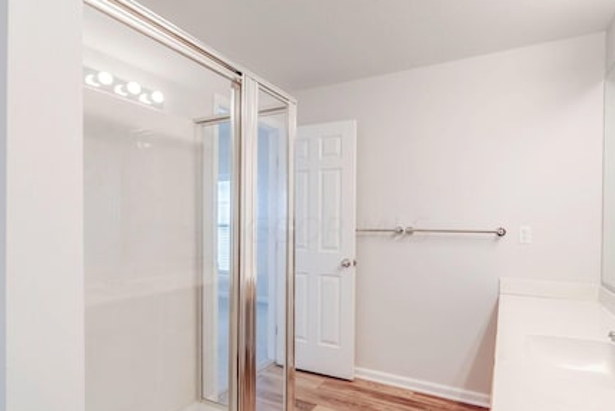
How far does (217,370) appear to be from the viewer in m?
1.84

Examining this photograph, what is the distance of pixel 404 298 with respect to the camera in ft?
7.54

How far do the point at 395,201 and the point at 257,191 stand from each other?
1.17 m

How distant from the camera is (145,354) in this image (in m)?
1.81

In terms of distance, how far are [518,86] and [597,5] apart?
502 millimetres

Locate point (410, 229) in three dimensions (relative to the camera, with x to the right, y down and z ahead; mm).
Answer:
(739, 175, 2285)

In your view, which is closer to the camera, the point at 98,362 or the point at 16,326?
the point at 16,326

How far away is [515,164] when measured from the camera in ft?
6.51

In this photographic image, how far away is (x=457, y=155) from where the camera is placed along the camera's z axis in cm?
216

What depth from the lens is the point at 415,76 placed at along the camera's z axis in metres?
2.33

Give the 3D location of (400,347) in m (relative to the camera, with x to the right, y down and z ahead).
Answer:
(0.68, 1.03, 2.29)

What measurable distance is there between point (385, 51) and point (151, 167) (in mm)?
1536

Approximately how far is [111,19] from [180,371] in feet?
5.72

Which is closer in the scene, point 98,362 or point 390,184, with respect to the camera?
point 98,362

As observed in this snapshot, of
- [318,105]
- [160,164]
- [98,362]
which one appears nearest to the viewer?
[98,362]

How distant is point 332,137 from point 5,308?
2.18 m

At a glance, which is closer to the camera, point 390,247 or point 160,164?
point 160,164

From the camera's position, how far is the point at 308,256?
2.63m

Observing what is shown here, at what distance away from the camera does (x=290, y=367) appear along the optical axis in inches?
67.1

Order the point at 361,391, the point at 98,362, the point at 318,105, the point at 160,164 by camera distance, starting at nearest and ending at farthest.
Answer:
the point at 98,362 < the point at 160,164 < the point at 361,391 < the point at 318,105

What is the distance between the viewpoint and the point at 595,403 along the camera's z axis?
0.67 metres

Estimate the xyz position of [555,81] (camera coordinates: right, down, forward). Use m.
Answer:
(1.48, -0.73, 1.90)

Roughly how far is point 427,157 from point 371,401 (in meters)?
1.69
